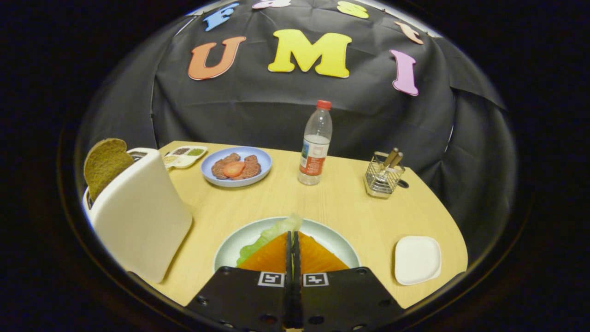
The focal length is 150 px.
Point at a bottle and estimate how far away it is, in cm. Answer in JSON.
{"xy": [318, 128], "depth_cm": 31.0}
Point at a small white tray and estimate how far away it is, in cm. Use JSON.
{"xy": [183, 160], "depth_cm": 38.5}
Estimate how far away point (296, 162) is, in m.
0.501
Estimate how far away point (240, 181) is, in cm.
31.4
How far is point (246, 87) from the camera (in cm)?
52.3
